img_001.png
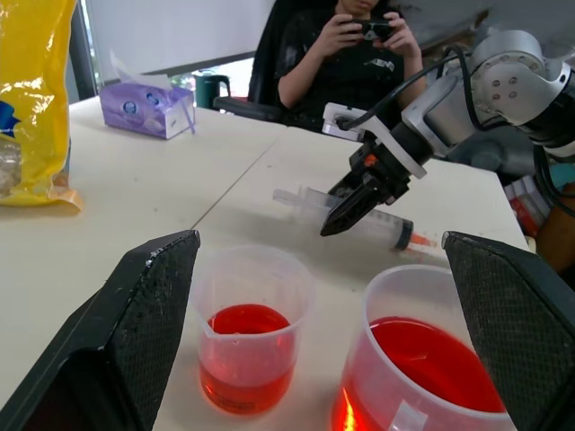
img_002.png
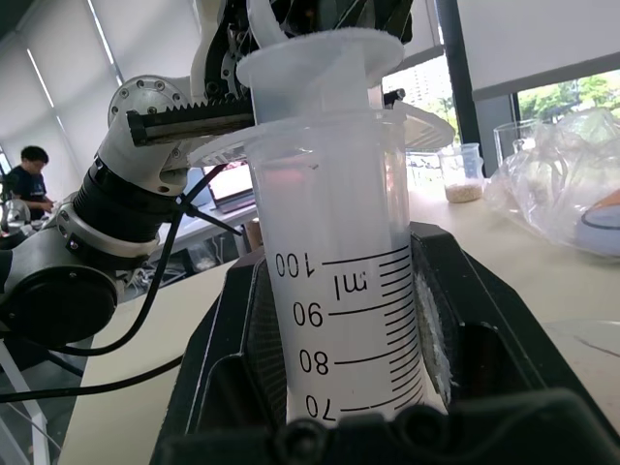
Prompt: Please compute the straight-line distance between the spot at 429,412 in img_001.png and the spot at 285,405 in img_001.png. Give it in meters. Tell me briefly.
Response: roughly 0.119 m

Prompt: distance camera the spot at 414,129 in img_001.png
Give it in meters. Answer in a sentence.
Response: That's 0.334 m.

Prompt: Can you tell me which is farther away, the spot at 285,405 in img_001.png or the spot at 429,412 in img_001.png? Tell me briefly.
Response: The spot at 285,405 in img_001.png, I'd say.

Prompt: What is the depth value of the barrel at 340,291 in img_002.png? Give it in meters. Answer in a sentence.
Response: It's roughly 0.074 m from the lens.

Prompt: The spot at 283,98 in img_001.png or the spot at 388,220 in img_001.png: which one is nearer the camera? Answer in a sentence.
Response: Pretty sure it's the spot at 388,220 in img_001.png.

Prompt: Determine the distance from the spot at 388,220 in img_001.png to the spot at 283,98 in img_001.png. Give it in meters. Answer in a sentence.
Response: I'd say 0.749 m.

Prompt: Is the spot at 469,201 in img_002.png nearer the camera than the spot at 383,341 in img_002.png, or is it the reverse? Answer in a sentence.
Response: The spot at 383,341 in img_002.png sits closer.

